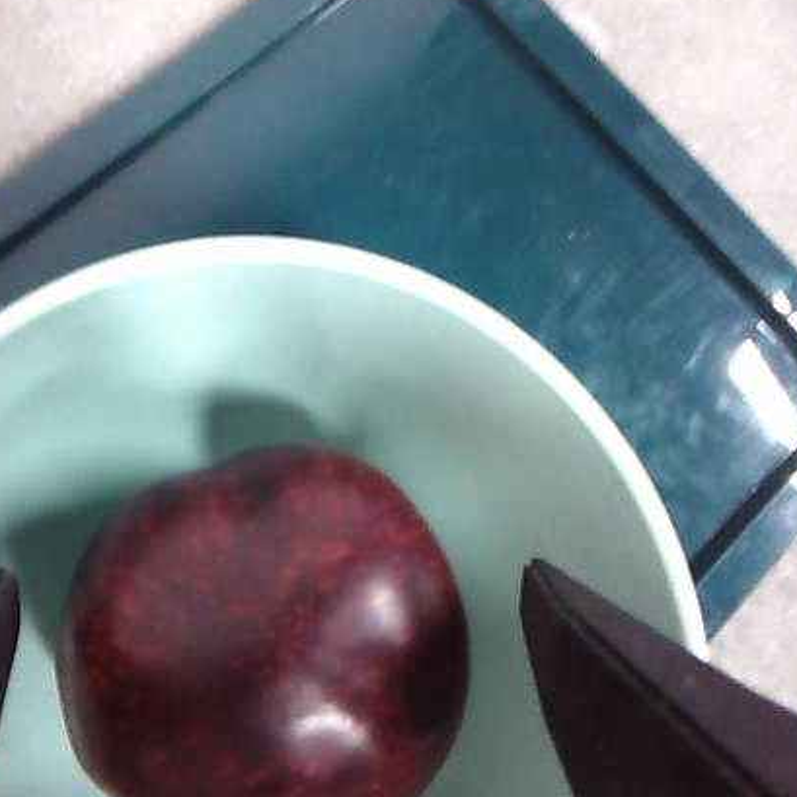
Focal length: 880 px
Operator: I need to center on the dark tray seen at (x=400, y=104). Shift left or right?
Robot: My answer: right.
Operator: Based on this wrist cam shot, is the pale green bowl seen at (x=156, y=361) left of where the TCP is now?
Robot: yep
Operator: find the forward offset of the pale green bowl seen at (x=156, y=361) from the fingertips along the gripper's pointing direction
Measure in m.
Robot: Around 0.036 metres forward.
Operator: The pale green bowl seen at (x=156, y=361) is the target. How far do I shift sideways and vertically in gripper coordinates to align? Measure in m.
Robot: You'd move 0.021 metres left and 0.021 metres up.
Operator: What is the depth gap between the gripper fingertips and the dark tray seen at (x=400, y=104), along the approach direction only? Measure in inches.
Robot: I'd say 4.1 inches.
